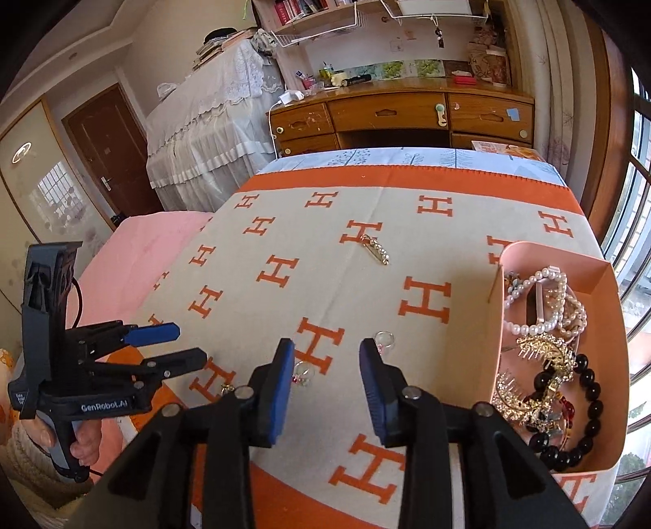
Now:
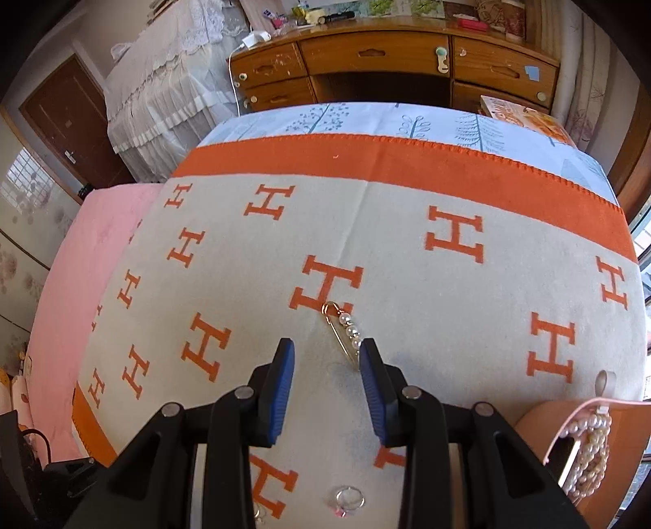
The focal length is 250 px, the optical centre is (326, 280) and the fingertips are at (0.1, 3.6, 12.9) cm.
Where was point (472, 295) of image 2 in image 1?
[446, 229]
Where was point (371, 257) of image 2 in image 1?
[387, 218]
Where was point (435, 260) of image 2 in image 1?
[423, 217]
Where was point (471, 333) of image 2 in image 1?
[447, 245]
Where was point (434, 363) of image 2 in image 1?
[426, 258]
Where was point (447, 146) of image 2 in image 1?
[432, 167]
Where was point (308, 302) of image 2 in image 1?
[350, 239]
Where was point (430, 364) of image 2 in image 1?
[424, 258]
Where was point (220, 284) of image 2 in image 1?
[289, 241]
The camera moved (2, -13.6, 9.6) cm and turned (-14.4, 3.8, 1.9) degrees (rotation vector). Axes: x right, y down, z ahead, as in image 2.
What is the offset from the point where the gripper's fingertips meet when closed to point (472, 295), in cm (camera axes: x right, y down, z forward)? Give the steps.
Same point in image 1: (446, 229)
Lens distortion: too large to triangulate
Depth ≈ 14.6 cm
Right of the camera ≈ 9.8 cm
Down from the camera ≈ 1.0 cm
Offset = (right, down, depth) − fingertips = (9.8, 1.0, 14.6) − (0.1, 3.6, 12.9) = (9.7, -2.6, 1.7) cm
If I closed now, would that point be between the fingertips? no
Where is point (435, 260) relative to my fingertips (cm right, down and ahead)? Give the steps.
Same point in image 1: (423, 217)
Lens distortion: too large to triangulate
Depth ≈ 16.4 cm
Right of the camera ≈ 7.8 cm
Down from the camera ≈ -1.4 cm
Offset = (right, down, depth) − fingertips = (7.8, -1.4, 16.4) − (0.1, 3.6, 12.9) = (7.7, -5.0, 3.5) cm
If I closed now, would that point be between the fingertips? no
